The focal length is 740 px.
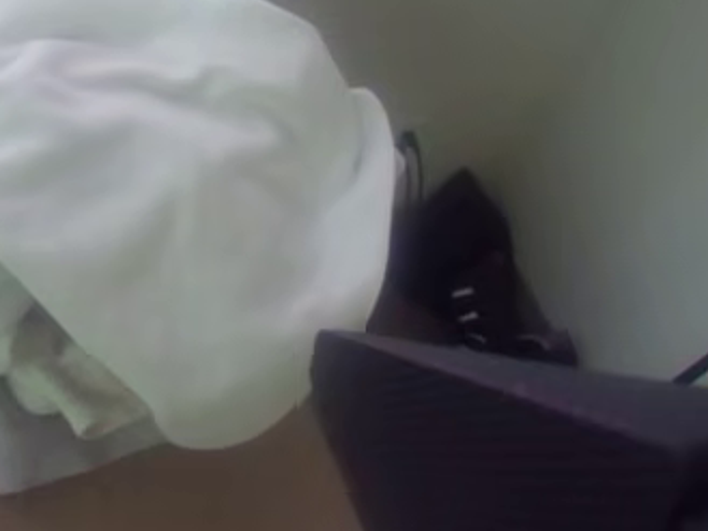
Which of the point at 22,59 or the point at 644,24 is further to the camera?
the point at 644,24

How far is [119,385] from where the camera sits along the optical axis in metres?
0.289

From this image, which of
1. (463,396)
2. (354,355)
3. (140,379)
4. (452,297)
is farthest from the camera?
(452,297)

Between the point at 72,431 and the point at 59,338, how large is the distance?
0.051m

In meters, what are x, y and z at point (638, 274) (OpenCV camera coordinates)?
(0.638, 0.037, 1.557)

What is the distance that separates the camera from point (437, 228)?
5.830 ft

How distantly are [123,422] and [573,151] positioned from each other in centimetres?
149.7

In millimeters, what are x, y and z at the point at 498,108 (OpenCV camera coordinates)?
(324, -321, 1565)

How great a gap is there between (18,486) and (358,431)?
0.813ft

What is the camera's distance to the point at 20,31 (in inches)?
11.94

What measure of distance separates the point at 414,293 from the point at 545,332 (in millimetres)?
343

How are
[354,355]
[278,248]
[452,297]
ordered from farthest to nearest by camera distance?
[452,297] → [278,248] → [354,355]

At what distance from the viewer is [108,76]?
0.300m

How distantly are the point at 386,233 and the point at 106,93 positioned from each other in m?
0.136

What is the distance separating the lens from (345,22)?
3.652 ft

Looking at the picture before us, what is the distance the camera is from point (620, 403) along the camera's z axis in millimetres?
66

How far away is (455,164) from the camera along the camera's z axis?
1.681 m

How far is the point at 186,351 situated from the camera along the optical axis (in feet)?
0.866

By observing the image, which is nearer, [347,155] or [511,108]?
[347,155]

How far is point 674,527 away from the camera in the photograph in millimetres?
53

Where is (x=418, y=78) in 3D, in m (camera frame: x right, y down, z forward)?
(0.128, -0.333, 1.332)

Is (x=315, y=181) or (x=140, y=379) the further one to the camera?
(x=315, y=181)

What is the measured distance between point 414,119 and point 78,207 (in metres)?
1.239
